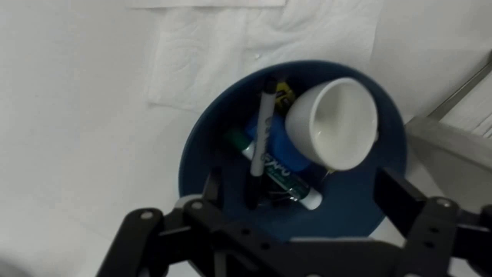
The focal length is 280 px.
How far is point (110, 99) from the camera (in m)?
0.22
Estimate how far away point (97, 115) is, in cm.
22.7
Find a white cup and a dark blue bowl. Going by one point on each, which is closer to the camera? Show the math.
White cup: at (332, 114), depth ≈ 20.0 cm
Dark blue bowl: at (347, 216), depth ≈ 24.7 cm
Depths: 20.0 < 24.7
Closer to the camera: white cup
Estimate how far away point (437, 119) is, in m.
0.28
